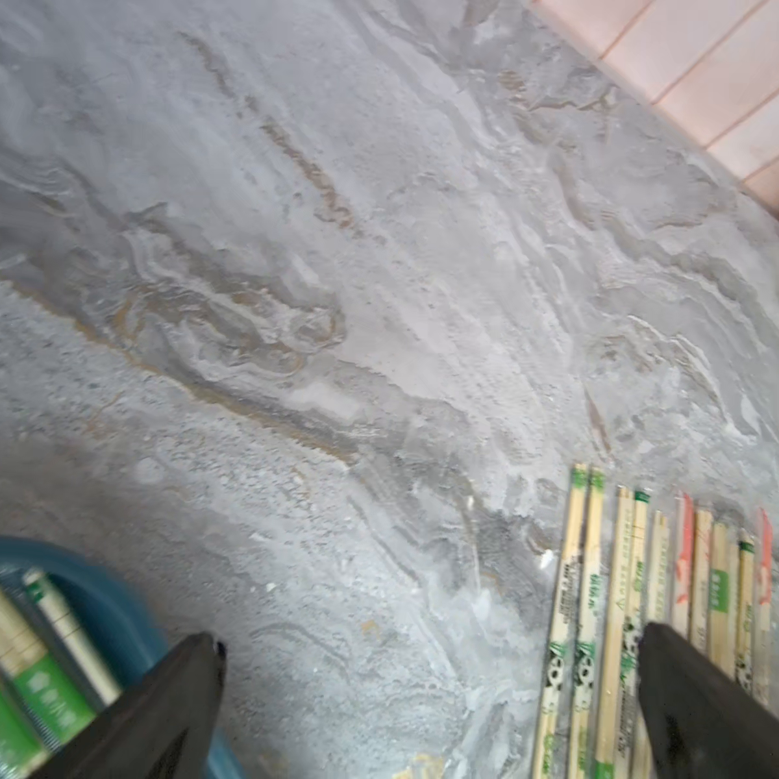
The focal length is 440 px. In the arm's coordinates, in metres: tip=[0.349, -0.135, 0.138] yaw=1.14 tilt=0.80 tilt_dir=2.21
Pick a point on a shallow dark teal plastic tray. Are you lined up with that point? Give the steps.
Shallow dark teal plastic tray: pixel (120, 626)
Going straight down, the gripper lands at: (310, 570)
Offset right in the picture ≈ -0.071 m
Offset up in the picture ≈ -0.012 m
Picture right, in the arm's axes = (cos(yaw), sin(yaw)) = (cos(1.14), sin(1.14)) = (0.418, 0.909)
Picture up, in the arm's axes = (-sin(yaw), cos(yaw)) = (-0.909, 0.418)
Move = offset right × picture right + offset up × picture up = -0.071 × (0.418, 0.909) + (-0.012) × (-0.909, 0.418) = (-0.019, -0.070) m
New position = tip + move = (0.349, -0.135) + (-0.019, -0.070) = (0.330, -0.205) m
Distance to move = √((-0.019)² + (-0.070)²) = 0.073 m
Lined up (within 0.02 m)? 0.073 ≥ 0.02, so no
